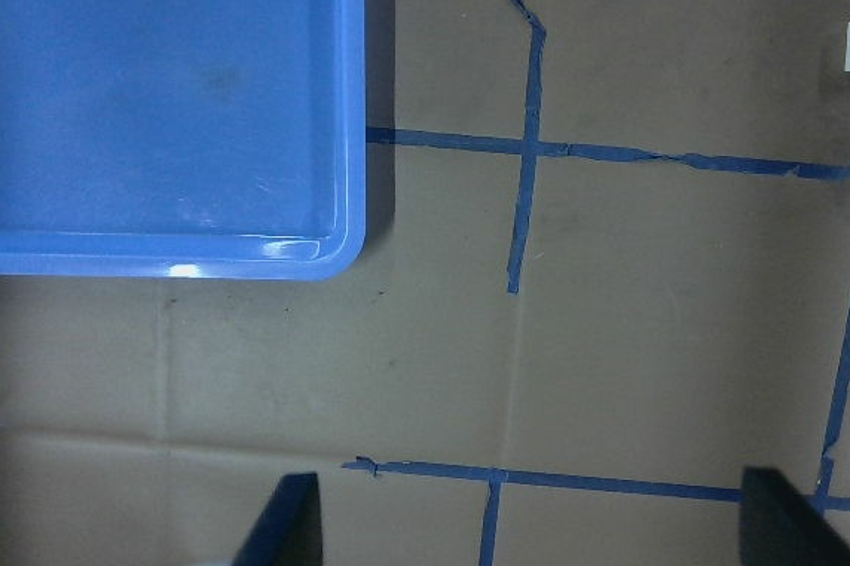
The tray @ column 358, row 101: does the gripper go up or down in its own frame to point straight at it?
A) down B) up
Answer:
B
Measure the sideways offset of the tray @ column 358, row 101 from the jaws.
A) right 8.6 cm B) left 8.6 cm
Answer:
B
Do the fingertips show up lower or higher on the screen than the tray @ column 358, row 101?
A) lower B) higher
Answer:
A
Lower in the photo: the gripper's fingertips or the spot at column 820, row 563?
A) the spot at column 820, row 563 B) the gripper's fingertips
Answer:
A
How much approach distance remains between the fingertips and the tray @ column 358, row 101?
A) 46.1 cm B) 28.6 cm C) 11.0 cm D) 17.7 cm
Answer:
B
